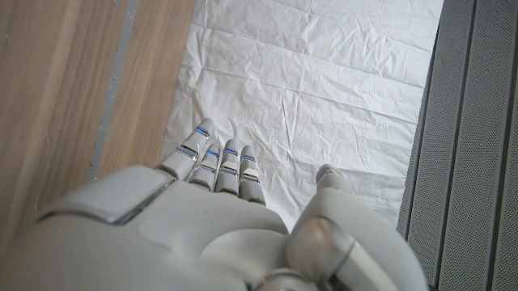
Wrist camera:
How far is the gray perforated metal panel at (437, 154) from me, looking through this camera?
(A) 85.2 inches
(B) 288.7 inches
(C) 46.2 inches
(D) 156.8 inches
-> C
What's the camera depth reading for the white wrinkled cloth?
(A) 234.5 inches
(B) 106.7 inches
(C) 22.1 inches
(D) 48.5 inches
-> C
